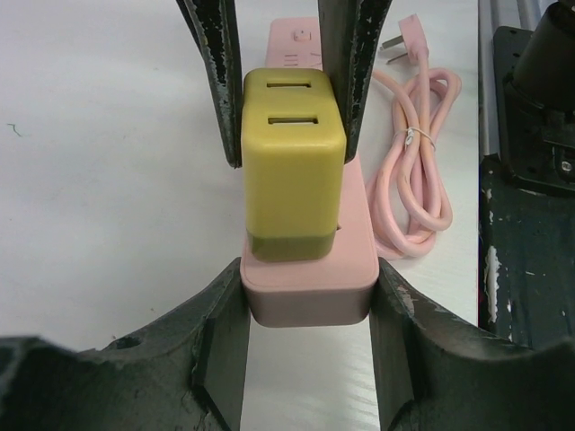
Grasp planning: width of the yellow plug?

approximately 24 millimetres

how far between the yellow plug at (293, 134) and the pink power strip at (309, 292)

approximately 49 millimetres

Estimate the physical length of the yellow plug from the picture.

approximately 56 millimetres

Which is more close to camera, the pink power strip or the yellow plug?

the yellow plug

